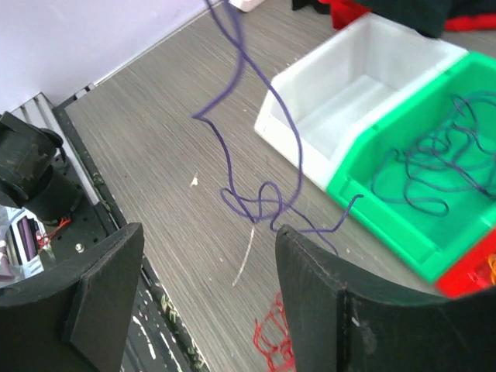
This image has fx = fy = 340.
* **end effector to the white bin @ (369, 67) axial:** 30.9 cm.
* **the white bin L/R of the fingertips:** Right.
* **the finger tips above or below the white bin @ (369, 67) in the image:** Below.
